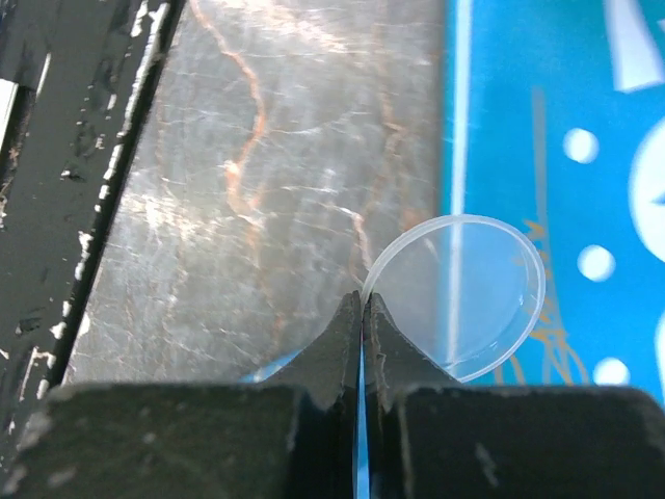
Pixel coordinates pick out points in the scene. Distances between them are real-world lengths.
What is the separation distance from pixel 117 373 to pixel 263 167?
0.13m

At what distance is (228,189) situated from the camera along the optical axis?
0.732 feet

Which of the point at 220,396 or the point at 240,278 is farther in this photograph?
the point at 240,278

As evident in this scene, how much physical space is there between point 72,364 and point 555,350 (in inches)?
9.91

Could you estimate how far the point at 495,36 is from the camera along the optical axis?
0.20 metres

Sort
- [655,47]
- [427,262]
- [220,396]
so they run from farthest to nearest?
[655,47], [427,262], [220,396]

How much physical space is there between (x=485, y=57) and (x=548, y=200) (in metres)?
0.07

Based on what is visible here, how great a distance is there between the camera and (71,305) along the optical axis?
0.23 metres

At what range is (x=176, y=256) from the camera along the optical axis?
0.23 meters

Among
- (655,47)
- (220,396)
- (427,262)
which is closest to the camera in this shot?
(220,396)

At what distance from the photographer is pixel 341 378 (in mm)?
79

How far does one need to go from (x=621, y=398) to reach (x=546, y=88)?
0.21m

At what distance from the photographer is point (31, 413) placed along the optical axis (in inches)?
9.56

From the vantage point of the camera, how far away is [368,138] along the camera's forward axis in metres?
0.22

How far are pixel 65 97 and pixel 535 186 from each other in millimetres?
222

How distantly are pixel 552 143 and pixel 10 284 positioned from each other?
27.1cm

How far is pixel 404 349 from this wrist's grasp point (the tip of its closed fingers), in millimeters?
55

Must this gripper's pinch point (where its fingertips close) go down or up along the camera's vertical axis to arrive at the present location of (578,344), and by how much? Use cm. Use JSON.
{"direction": "down", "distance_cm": 3.4}

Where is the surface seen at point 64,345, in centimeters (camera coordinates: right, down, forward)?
(-13.4, 4.9, 23.6)

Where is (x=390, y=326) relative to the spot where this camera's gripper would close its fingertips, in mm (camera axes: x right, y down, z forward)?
(4, 2, -41)

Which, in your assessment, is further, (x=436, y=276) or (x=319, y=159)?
(x=319, y=159)

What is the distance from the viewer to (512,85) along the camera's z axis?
202 mm

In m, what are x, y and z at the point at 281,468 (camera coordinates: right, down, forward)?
(-0.004, 0.016, 0.032)

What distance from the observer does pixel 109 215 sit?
0.22m

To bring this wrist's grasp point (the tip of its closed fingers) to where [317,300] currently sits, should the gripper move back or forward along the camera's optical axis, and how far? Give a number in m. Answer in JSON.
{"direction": "forward", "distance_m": 0.087}

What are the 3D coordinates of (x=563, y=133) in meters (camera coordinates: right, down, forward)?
(0.113, -0.057, 0.210)

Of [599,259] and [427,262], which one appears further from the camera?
[599,259]
